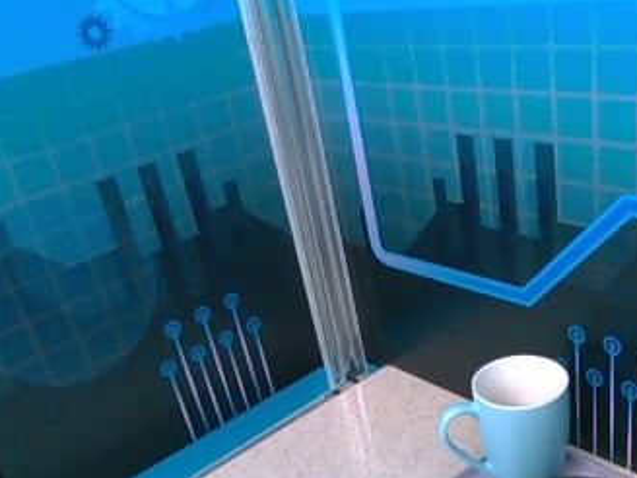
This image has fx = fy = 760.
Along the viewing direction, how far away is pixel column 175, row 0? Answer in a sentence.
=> The depth at pixel column 175, row 0 is 770 mm.
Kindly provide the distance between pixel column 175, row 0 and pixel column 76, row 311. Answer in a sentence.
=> As the crow flies, pixel column 175, row 0 to pixel column 76, row 311 is 311 mm.
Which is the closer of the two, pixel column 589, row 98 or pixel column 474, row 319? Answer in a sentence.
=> Between pixel column 589, row 98 and pixel column 474, row 319, the one closer to the camera is pixel column 589, row 98.
